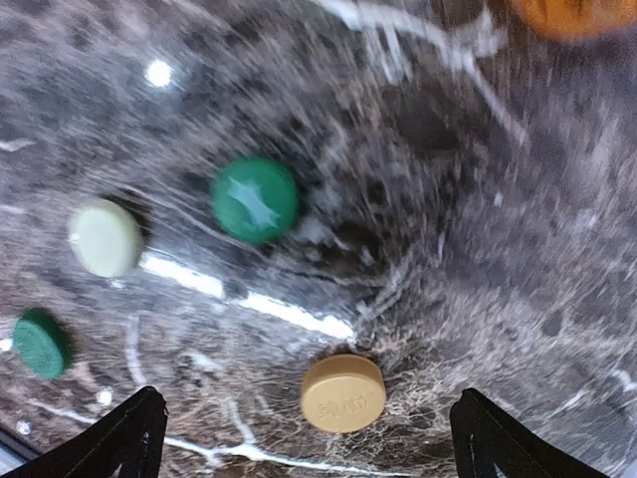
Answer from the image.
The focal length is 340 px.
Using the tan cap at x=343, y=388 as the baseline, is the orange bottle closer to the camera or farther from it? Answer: closer
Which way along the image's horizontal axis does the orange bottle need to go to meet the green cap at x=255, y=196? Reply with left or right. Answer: left
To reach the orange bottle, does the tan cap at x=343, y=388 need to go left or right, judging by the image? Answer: right
